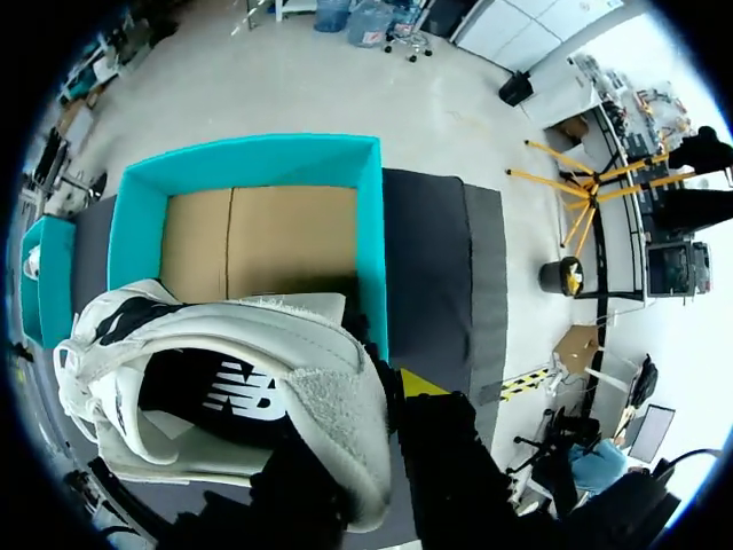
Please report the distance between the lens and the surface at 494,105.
About 144 cm.

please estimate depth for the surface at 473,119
About 137 cm.

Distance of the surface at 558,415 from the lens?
About 151 cm.

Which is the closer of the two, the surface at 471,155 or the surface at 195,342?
The surface at 195,342.

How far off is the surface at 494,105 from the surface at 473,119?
About 39 cm.

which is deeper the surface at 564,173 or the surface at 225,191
The surface at 564,173.

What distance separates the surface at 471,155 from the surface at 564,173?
About 112 cm.

